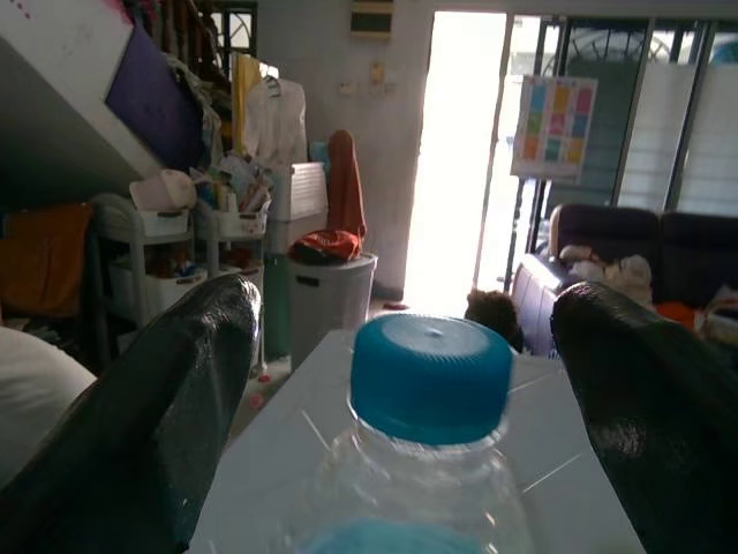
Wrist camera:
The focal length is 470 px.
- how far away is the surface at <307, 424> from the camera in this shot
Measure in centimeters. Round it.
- ~44 cm
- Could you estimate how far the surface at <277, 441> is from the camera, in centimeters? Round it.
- ~41 cm
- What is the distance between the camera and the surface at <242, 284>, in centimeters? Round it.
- ~9 cm
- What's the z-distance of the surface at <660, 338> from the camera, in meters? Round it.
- ~0.07 m
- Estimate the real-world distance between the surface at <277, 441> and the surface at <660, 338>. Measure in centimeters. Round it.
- ~38 cm
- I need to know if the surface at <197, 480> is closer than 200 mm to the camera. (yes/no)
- Yes
